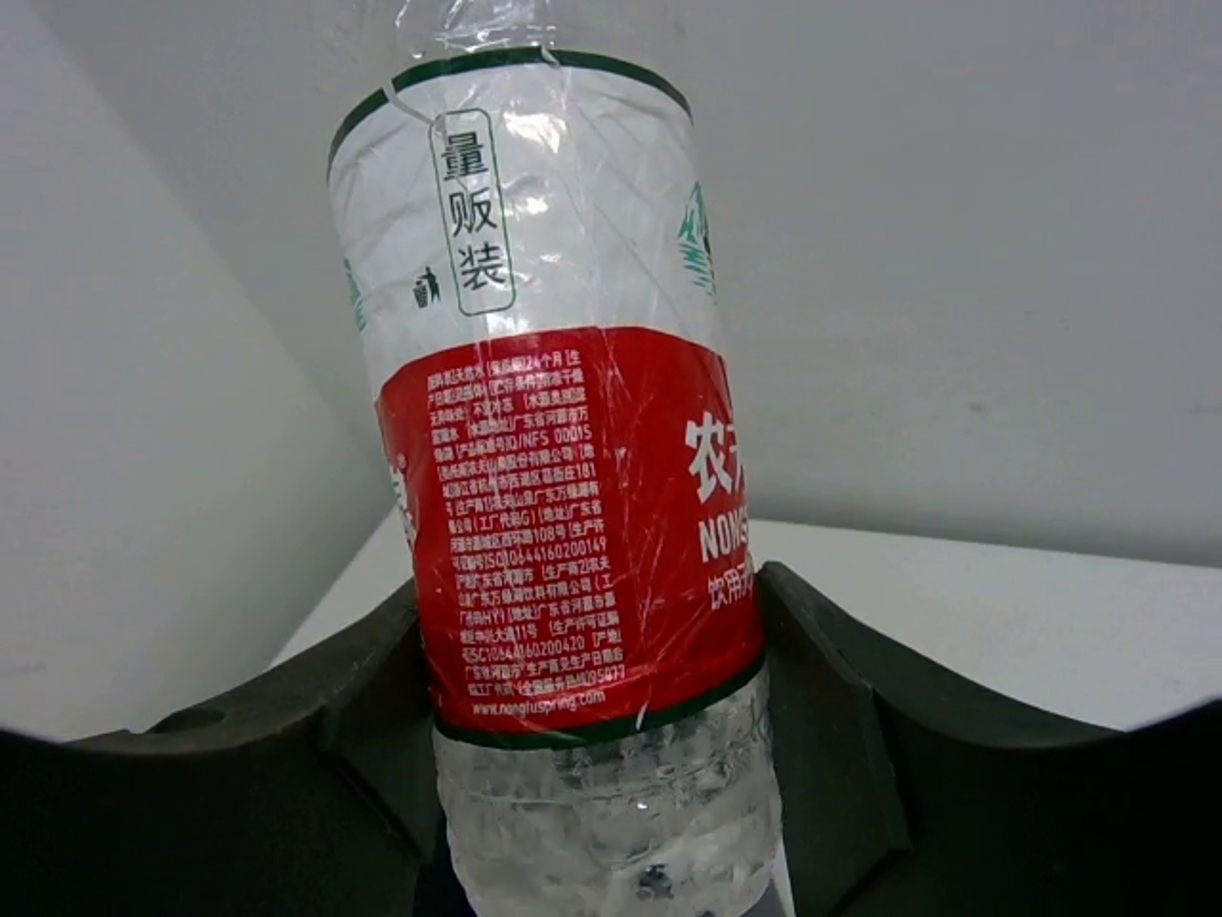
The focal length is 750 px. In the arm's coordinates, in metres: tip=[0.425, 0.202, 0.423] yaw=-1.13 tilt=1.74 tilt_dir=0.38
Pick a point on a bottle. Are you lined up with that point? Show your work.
Bottle: at (520, 195)
Spot straight below the gripper: (610, 577)
Error right in the picture ≈ 0.013 m (measured in the arm's xy plane; from this camera angle, the point appears left of the landing spot)
Error up in the picture ≈ 0.002 m
Picture right, in the arm's axes = (cos(yaw), sin(yaw)) = (cos(-1.13), sin(-1.13)) = (0.427, -0.904)
Picture up, in the arm's axes = (-sin(yaw), cos(yaw)) = (0.904, 0.427)
Move = error right × picture right + error up × picture up = 0.013 × (0.427, -0.904) + 0.002 × (0.904, 0.427) = (0.007, -0.011) m
Target = tip + move = (0.425, 0.202) + (0.007, -0.011) = (0.432, 0.191) m
Distance to move = √(0.007² + (-0.011)²) = 0.013 m
Lined up (within 0.02 m)? 0.013 < 0.02, so yes
